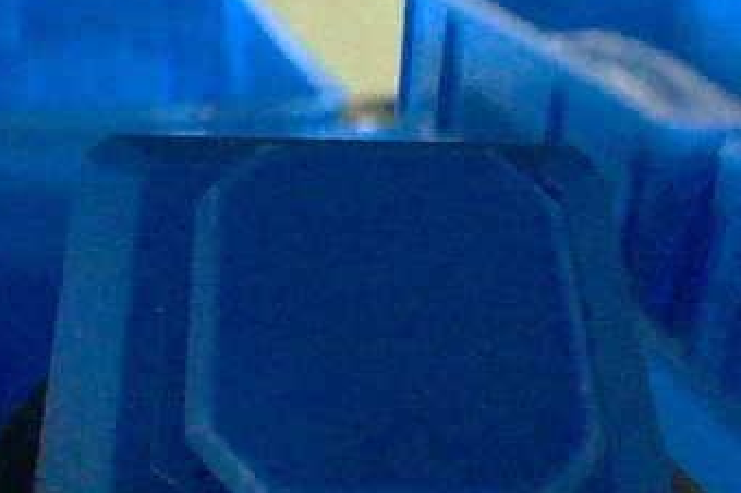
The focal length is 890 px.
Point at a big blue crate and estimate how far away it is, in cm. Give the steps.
Pixel: (347, 439)
Edge pixels: (49, 403), (650, 403)
Size in pixels = 650 − 49 = 601 px
Physical size ≈ 4.4 cm
Distance = focal length × physical size / size in pixels = 890 × 4.4 / 601 = 6.5 cm
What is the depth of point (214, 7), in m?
0.86
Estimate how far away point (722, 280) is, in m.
0.47
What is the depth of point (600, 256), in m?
0.07
